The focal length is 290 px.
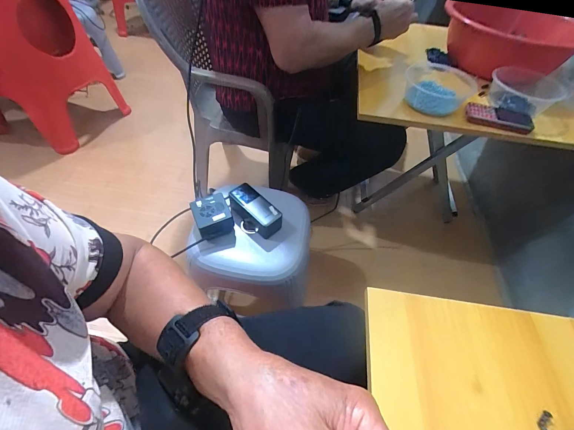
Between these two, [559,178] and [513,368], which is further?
[559,178]

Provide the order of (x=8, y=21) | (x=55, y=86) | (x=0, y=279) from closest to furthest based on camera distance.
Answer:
1. (x=0, y=279)
2. (x=8, y=21)
3. (x=55, y=86)

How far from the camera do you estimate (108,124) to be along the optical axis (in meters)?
1.399

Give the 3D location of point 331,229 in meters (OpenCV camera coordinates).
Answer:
(0.159, 0.054, 1.031)

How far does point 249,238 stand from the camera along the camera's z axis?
0.634m

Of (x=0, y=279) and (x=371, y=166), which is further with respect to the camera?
(x=371, y=166)

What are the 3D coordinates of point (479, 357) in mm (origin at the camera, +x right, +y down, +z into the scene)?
(210, 156, 315)

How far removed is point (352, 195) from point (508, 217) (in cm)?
52.2

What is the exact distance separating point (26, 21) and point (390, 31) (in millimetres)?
1023

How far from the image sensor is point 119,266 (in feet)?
0.829

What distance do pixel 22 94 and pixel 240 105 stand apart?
735 mm

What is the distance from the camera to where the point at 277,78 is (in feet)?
2.312

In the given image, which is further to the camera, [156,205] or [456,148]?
[156,205]

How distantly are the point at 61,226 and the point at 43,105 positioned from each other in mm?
1054

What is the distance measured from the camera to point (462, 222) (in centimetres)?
112.5

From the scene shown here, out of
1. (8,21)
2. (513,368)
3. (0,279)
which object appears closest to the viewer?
(0,279)

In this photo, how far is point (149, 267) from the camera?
0.272m

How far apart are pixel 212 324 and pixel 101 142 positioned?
1.395 meters

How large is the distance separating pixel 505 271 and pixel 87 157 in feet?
5.288

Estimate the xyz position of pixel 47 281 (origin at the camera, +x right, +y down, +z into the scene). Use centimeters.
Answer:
(-14.4, 4.0, 17.4)

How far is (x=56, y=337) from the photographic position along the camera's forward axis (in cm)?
18.3

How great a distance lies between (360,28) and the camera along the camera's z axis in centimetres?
68.8

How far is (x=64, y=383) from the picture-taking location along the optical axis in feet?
0.567
